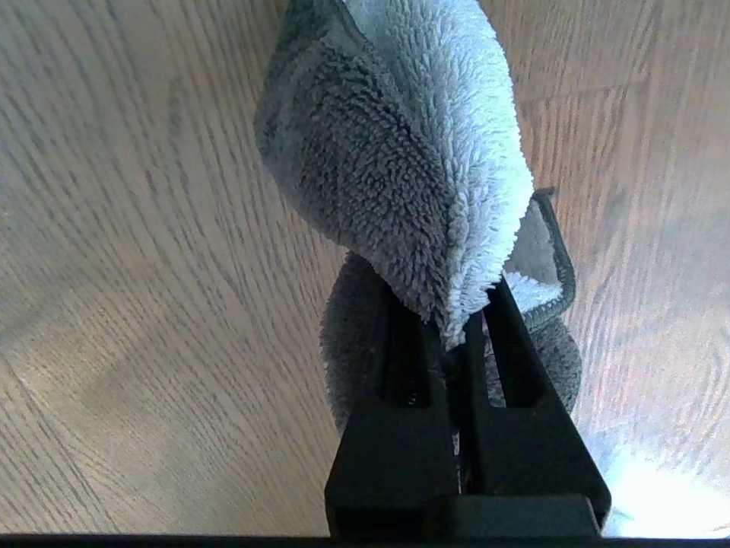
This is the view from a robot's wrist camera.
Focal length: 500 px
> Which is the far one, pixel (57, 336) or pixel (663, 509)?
pixel (663, 509)
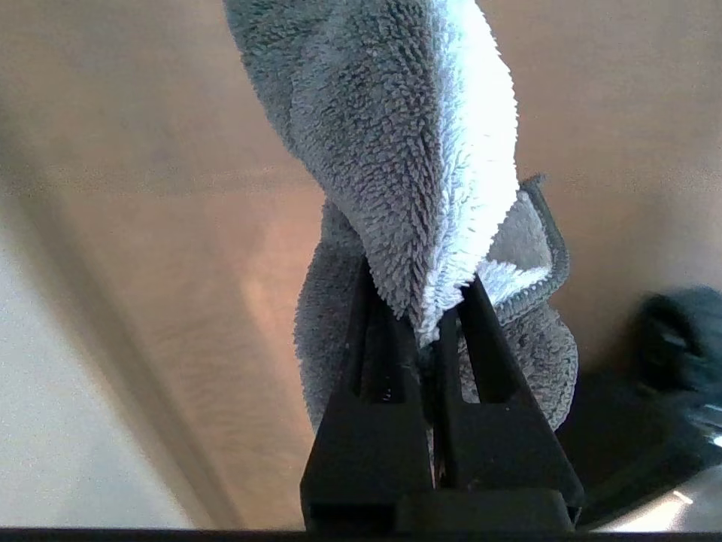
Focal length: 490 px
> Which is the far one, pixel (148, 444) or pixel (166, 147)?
pixel (148, 444)
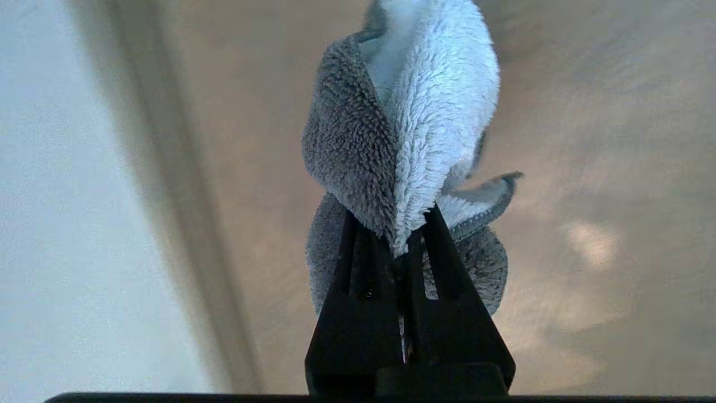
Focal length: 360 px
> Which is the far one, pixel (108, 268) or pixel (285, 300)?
pixel (285, 300)
